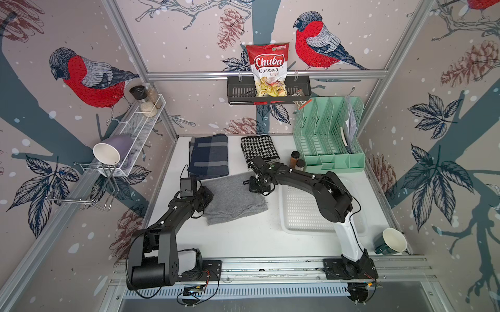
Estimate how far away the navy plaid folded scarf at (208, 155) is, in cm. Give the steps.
Physical span ≈ 23.2 cm
Endpoints: (188, 155), (227, 155)
Apparent span = 227 - 188 = 39 px
Focal length ≈ 190 px
Distance = focal length · physical span / apparent span = 190 · 23.2 / 39 = 113.0 cm
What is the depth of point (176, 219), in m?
0.54
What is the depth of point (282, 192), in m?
0.86
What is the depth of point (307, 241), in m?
0.83
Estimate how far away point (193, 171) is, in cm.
104.0
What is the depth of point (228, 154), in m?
1.13
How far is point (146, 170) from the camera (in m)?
0.99
